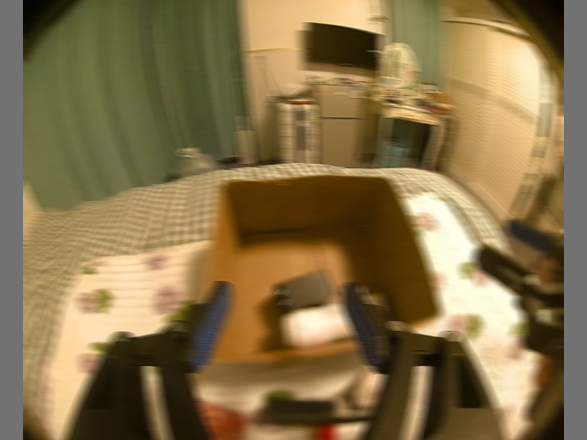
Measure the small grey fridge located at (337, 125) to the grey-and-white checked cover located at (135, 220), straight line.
about 1.67 metres

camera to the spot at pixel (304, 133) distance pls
about 1.55 metres

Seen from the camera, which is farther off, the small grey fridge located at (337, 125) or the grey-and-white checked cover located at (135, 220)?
the small grey fridge

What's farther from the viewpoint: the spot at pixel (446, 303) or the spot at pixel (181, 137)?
the spot at pixel (181, 137)

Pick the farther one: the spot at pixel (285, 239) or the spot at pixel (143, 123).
the spot at pixel (143, 123)

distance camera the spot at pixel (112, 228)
about 0.33 metres

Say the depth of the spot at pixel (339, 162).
about 1.81 metres

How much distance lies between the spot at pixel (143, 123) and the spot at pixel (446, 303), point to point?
about 2.04 metres

